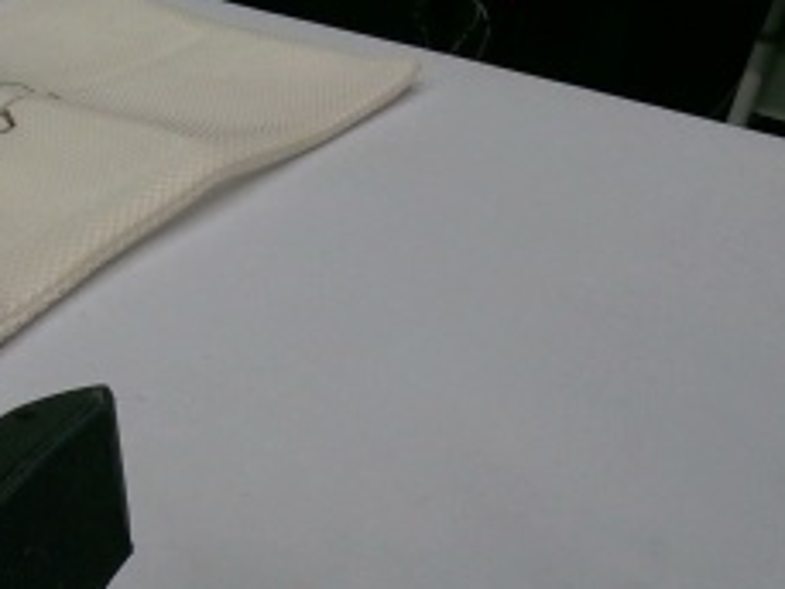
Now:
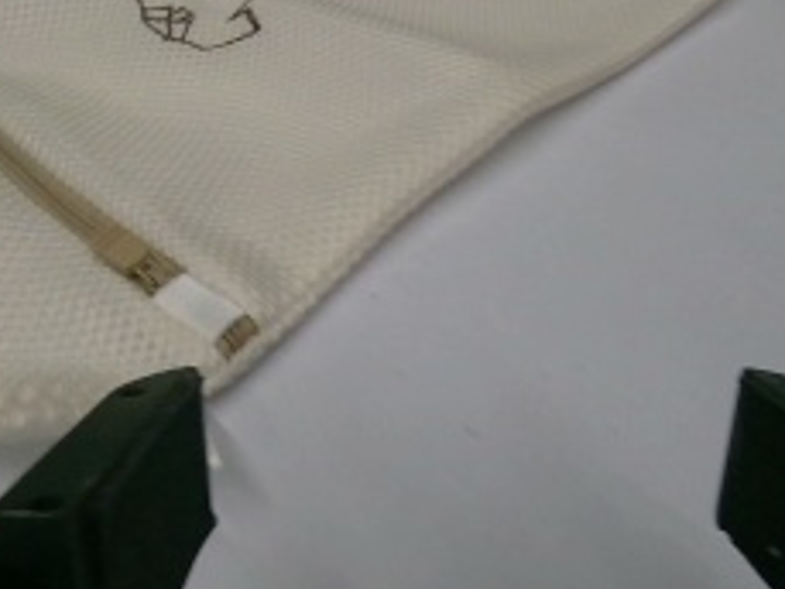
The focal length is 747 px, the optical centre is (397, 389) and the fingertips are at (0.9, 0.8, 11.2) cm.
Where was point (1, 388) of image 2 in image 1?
out of view
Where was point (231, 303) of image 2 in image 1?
out of view
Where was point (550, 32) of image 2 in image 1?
[259, 119]
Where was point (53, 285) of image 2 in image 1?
out of view
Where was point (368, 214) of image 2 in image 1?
[79, 253]
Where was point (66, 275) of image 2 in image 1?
out of view
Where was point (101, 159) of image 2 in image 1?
out of view
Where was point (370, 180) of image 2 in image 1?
[83, 229]
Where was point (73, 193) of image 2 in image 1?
out of view
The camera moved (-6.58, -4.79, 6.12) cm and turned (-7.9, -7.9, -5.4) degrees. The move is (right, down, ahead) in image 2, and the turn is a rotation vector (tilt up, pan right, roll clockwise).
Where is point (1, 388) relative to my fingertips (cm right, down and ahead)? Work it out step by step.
Same point in image 1: out of view, so can't triangulate
Depth by eye ≈ 17.8 cm
Right of the camera = (x - centre x) · depth / focal length = (1 - 397) · 17.8 / 747 = -9.4 cm
Down from the camera = (y - centre y) · depth / focal length = (388 - 389) · 17.8 / 747 = 0.0 cm
From the fingertips = (right, down, depth) - fingertips = (-9.4, 0.0, 17.8) - (0.9, 0.8, 11.2) = (-10.3, -0.8, 6.6) cm
Between the fingers? no
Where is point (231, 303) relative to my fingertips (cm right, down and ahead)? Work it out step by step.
Same point in image 1: out of view, so can't triangulate
Depth by eye ≈ 19.6 cm
Right of the camera = (x - centre x) · depth / focal length = (231 - 397) · 19.6 / 747 = -4.4 cm
Down from the camera = (y - centre y) · depth / focal length = (303 - 389) · 19.6 / 747 = -2.3 cm
From the fingertips = (right, down, depth) - fingertips = (-4.4, -2.3, 19.6) - (0.9, 0.8, 11.2) = (-5.3, -3.1, 8.4) cm
Between the fingers? no
